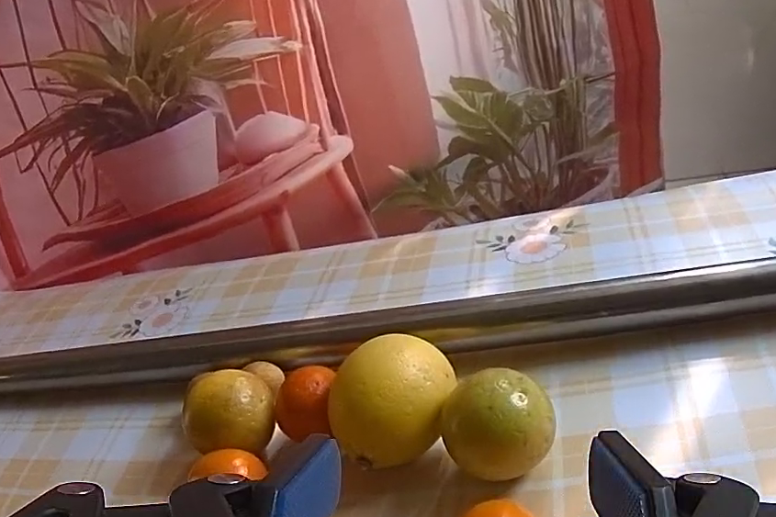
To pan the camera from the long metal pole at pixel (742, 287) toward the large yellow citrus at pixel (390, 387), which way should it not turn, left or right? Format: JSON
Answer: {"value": "right"}
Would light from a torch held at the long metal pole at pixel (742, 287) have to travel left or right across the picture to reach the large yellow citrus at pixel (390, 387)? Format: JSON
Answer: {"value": "left"}
